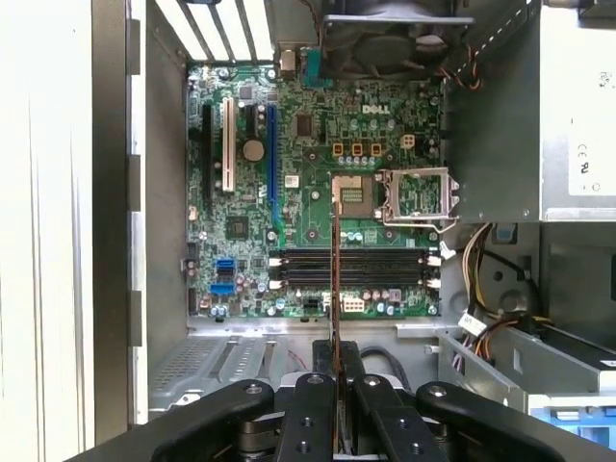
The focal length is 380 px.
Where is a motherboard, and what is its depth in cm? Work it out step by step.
Location: (287, 143)
Edges: (187, 185), (443, 185)
Size in the image = 443 - 187 = 256 px
Actual size ~ 24.4 cm
Distance from the camera = focal length * actual size / size in the image = 380 * 24.4 / 256 = 36.2 cm
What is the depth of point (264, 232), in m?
0.37
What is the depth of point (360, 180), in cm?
36.5
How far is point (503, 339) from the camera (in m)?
0.34
